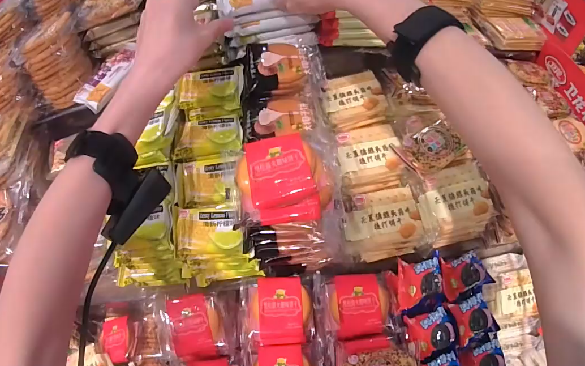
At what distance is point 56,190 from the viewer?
0.199 meters

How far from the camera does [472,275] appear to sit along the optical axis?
0.369m

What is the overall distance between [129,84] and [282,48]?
19.5 cm

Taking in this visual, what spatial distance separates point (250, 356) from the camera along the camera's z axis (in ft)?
1.156

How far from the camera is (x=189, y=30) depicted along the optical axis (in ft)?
0.914

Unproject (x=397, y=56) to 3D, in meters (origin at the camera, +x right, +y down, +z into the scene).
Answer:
(0.074, -0.091, 0.228)

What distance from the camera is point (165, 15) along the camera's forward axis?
26.7 cm

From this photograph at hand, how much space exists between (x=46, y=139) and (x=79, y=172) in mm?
266

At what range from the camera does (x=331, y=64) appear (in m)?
0.445

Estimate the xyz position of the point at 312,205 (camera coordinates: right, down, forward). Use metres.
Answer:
(0.016, 0.018, 0.283)

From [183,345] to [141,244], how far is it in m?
0.127

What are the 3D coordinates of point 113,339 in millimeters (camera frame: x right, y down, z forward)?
(-241, 203, 388)

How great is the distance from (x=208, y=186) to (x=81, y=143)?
159mm

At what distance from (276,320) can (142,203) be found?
19.7 centimetres

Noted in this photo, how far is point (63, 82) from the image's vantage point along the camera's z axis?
371mm

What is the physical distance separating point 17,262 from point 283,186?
20.5cm

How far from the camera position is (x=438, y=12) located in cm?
21.3

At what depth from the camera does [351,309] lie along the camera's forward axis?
36.5cm
